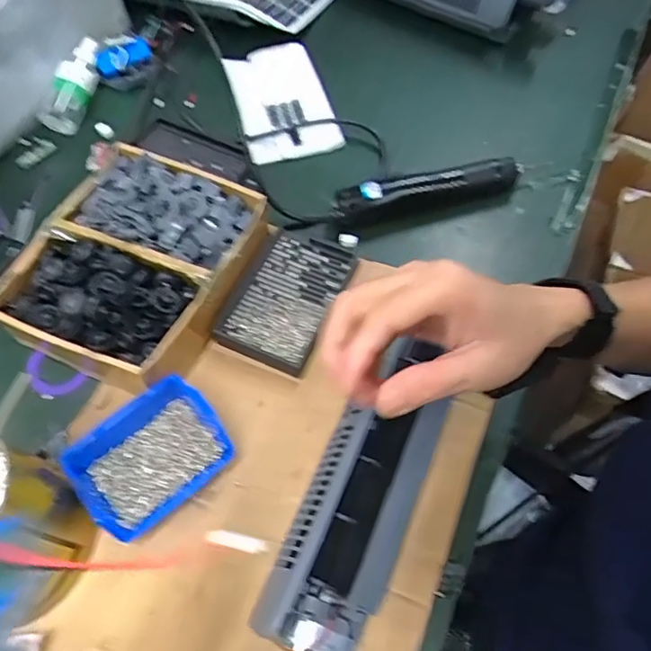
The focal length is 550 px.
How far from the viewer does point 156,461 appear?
17.60 inches

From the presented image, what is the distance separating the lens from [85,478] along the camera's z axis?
429mm

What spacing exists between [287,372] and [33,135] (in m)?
0.437

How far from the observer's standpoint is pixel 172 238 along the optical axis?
488mm

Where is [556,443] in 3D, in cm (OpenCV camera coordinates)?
(32.0, 16.4, 75.9)

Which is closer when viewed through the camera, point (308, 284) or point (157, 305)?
point (157, 305)

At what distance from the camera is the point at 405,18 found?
829mm

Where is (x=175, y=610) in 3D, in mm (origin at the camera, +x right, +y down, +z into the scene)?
(-109, 209, 400)

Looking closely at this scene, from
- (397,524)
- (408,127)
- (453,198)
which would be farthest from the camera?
(408,127)

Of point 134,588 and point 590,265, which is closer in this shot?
point 134,588

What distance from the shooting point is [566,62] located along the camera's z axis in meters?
0.874

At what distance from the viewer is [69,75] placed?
64.9 cm

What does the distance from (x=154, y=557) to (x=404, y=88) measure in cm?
81.5

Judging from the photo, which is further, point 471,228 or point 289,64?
point 289,64

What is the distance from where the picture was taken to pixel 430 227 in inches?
23.48

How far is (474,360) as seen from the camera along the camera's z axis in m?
0.284

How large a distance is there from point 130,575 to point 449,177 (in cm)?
47.9

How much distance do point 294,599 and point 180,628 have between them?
11.2 cm

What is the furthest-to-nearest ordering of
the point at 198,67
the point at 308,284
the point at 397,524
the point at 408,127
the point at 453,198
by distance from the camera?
the point at 408,127
the point at 198,67
the point at 453,198
the point at 308,284
the point at 397,524

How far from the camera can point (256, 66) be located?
28.73 inches

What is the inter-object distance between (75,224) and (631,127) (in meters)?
1.158

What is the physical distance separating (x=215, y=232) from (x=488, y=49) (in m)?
0.576

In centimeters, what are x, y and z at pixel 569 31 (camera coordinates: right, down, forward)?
(36.4, -43.9, 81.4)
